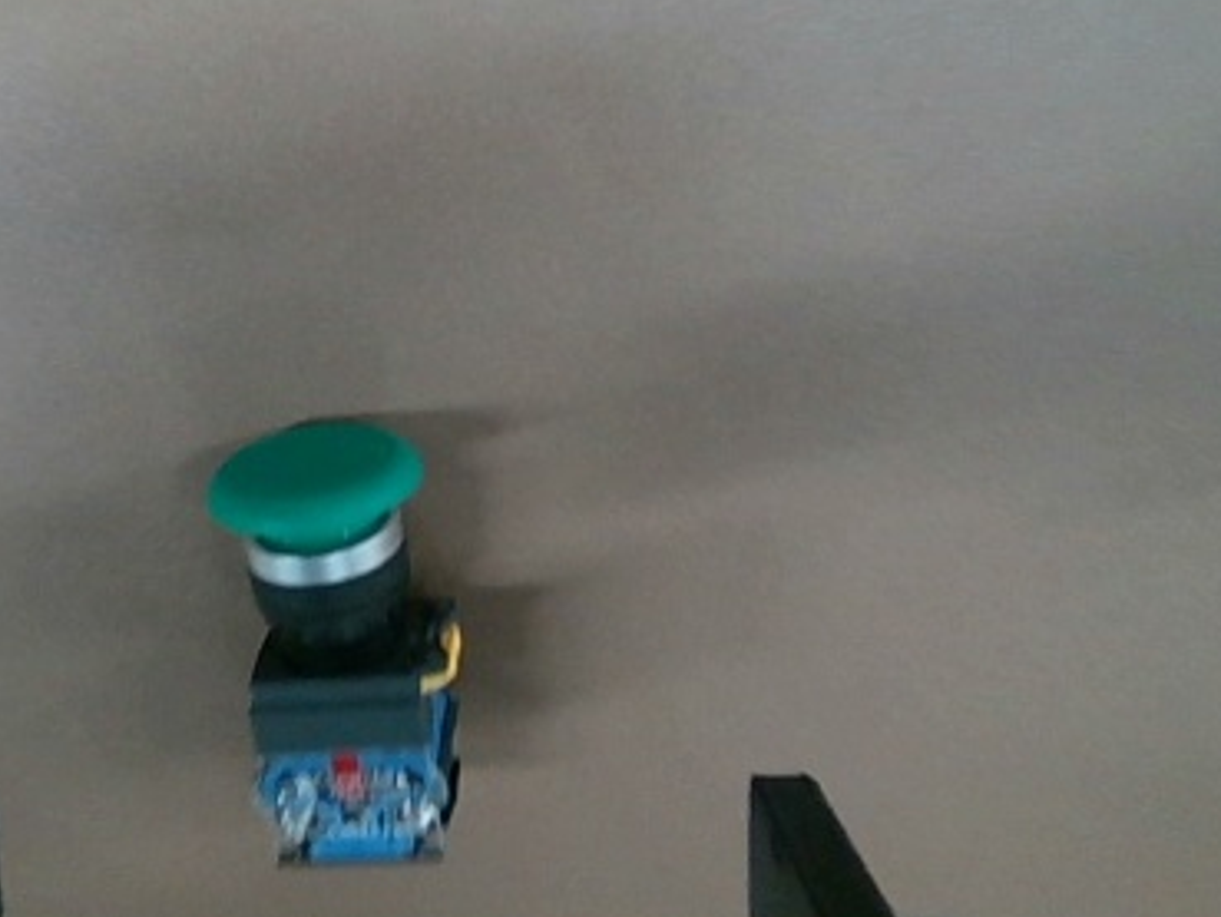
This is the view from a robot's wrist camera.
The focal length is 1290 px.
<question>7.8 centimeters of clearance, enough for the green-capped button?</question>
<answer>yep</answer>
